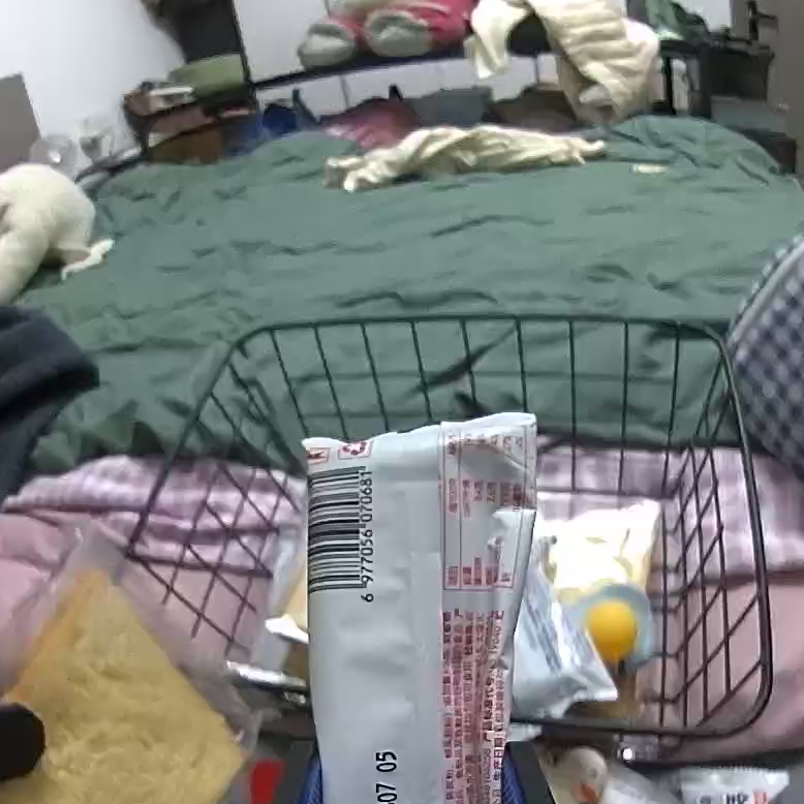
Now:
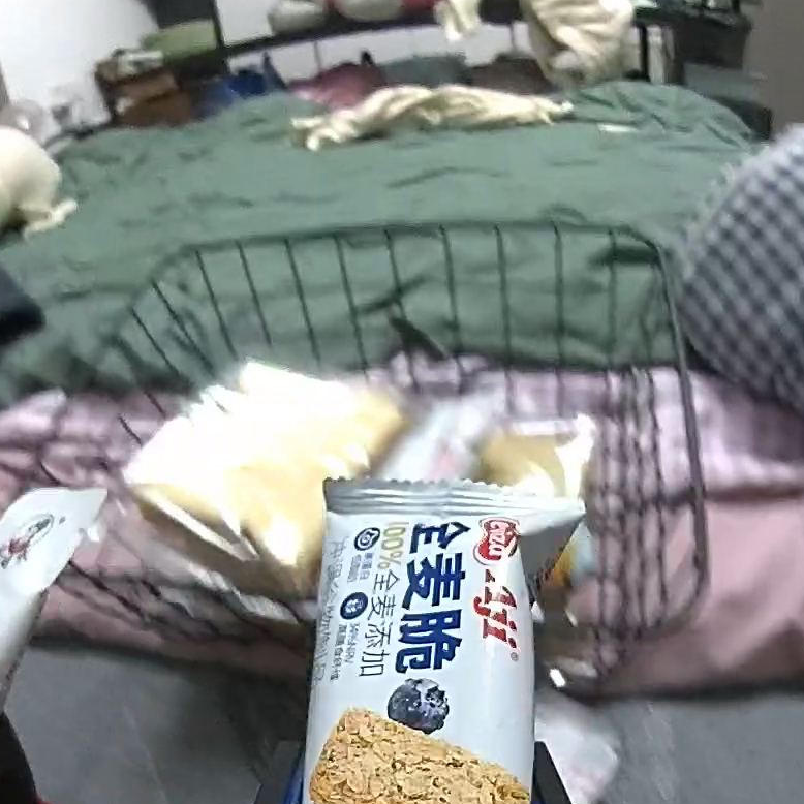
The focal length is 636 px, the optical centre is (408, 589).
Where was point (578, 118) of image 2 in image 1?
[610, 157]
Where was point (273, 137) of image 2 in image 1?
[308, 177]
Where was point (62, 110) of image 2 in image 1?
[92, 142]
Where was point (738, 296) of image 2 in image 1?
[790, 382]
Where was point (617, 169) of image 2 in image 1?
[654, 217]
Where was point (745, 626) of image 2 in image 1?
[793, 701]
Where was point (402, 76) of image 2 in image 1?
[432, 113]
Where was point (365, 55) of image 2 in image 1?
[393, 89]
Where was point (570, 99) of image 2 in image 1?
[601, 136]
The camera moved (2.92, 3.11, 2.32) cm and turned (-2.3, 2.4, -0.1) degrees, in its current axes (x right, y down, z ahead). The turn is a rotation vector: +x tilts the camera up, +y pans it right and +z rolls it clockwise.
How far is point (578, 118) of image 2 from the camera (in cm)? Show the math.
Same point in image 1: (610, 157)
Lens distortion: too large to triangulate
Depth by eye ≈ 103.8 cm
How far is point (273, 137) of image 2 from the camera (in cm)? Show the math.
Same point in image 1: (308, 177)
Lens distortion: too large to triangulate
Depth by eye ≈ 114.4 cm
